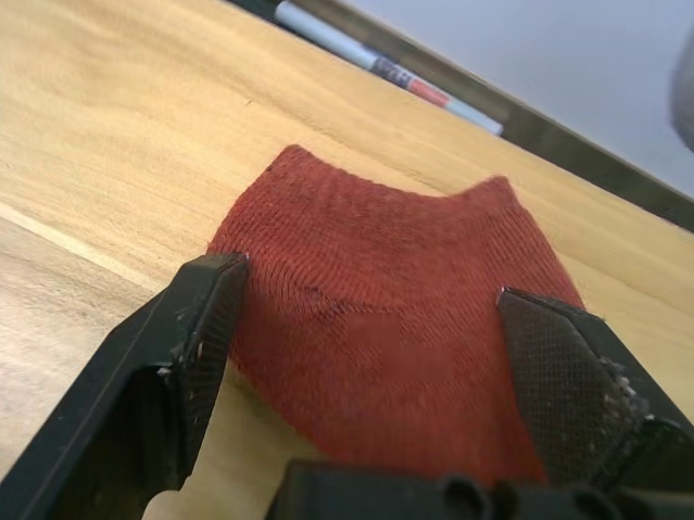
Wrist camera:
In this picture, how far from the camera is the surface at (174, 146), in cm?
12.7 centimetres

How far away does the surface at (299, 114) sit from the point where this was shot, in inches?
5.5 inches

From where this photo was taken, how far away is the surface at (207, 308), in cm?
7.1 centimetres

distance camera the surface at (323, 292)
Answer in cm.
10.5 centimetres

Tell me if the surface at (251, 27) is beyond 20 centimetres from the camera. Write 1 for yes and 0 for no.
0

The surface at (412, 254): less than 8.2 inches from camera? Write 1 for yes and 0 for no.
1

